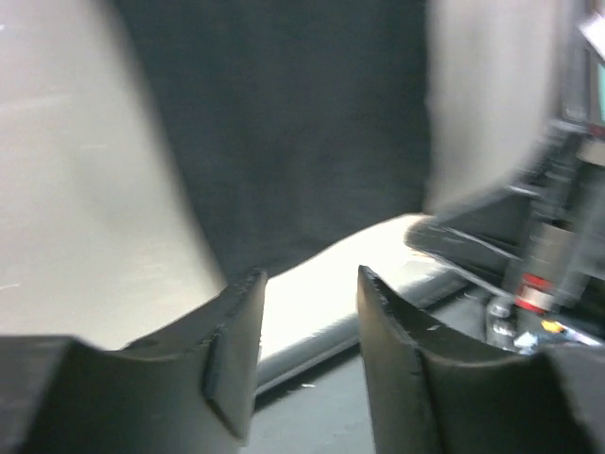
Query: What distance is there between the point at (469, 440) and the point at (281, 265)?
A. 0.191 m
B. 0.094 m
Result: A
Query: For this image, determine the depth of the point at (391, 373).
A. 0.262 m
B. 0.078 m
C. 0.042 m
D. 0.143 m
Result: B
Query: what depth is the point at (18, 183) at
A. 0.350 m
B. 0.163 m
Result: B
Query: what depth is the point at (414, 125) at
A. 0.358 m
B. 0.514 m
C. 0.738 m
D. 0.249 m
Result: D
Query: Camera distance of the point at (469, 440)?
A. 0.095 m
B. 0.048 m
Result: B
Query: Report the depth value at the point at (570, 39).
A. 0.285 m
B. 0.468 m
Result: A
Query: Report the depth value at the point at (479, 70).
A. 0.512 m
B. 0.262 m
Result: B
